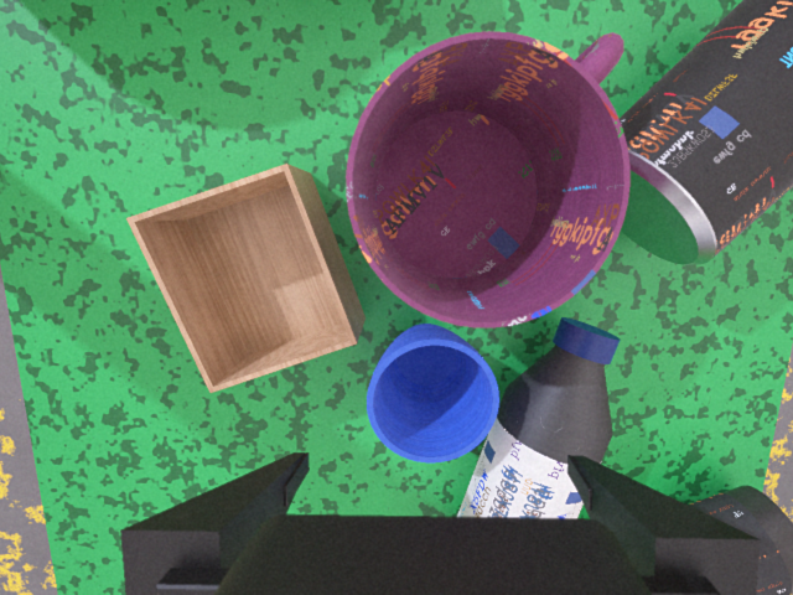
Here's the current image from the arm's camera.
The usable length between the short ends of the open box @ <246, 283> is 8 cm.
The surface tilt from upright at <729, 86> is 51 deg.
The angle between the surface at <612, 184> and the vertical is 0 deg.
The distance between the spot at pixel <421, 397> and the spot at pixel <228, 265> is 12 cm.
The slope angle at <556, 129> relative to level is 89 deg.
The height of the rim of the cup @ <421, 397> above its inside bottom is 6 cm.
